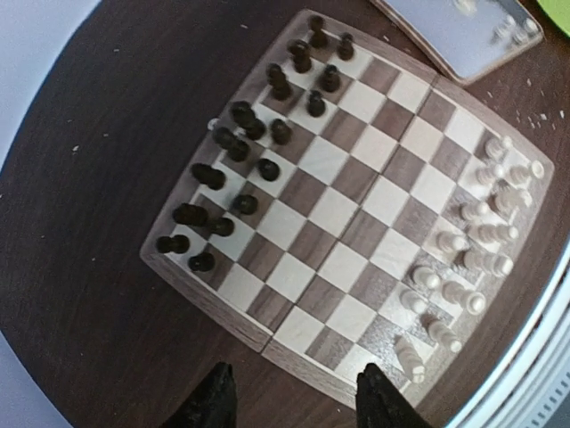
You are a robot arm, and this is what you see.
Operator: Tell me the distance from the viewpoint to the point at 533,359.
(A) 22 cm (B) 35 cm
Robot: A
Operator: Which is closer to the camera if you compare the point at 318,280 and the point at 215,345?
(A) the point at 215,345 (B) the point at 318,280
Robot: B
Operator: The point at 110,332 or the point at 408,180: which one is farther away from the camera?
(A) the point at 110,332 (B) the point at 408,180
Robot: A
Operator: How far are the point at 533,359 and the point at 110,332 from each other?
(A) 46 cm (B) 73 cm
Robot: A
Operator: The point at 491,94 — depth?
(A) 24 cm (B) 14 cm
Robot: A
